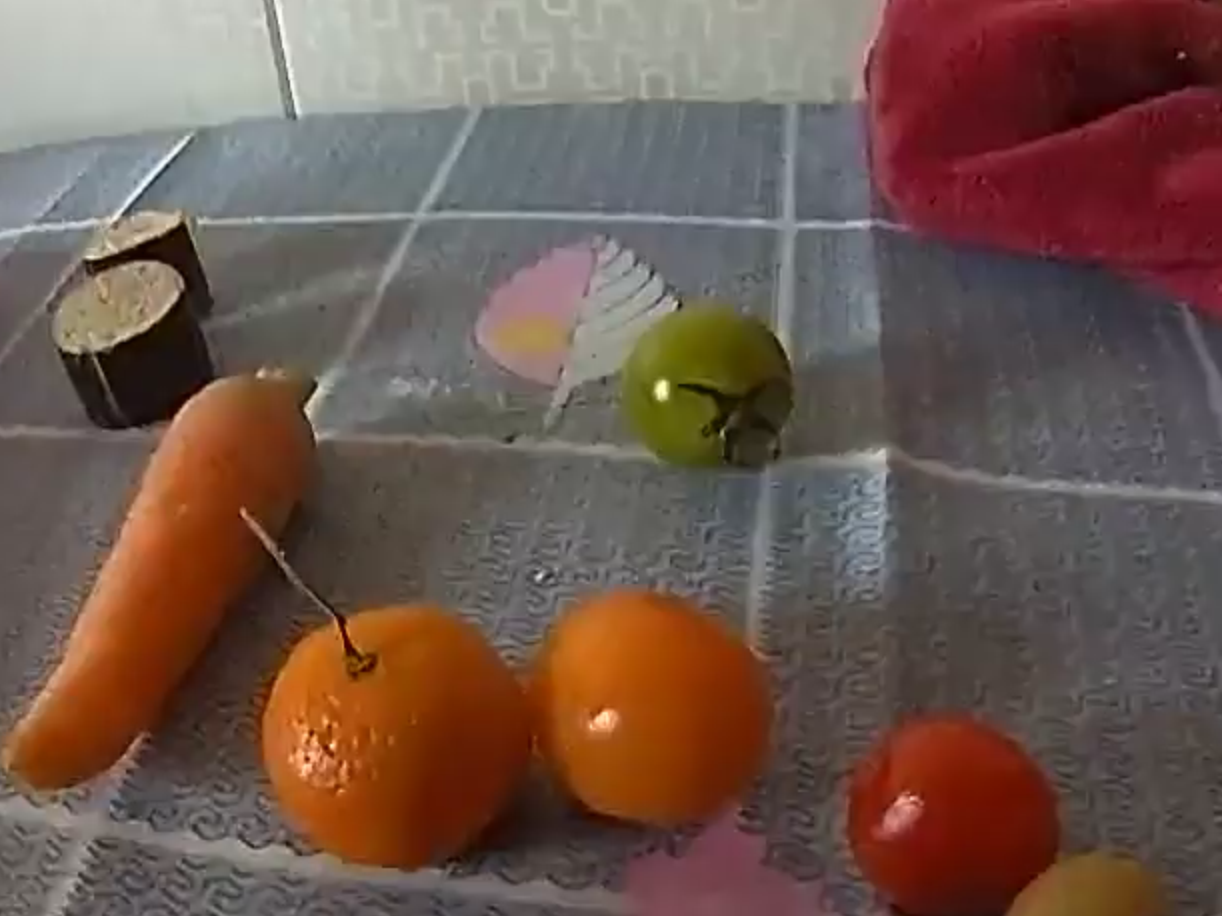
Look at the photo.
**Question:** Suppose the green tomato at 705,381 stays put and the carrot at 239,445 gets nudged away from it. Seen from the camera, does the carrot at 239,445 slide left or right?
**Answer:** left

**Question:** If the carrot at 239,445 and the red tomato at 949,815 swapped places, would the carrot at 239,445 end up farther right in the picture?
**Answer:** yes

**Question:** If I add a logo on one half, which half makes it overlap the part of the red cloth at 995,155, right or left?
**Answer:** right

